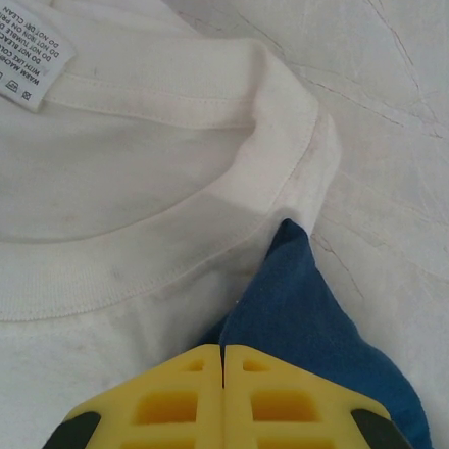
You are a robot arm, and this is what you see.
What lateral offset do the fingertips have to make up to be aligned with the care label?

6.2 centimetres to the left

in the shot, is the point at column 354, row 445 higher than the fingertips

no

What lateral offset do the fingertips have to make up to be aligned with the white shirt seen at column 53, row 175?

5.0 centimetres to the left

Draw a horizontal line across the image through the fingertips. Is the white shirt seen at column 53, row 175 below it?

no

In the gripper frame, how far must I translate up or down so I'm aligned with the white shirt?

3.2 centimetres up

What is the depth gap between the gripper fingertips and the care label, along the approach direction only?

~5.6 centimetres

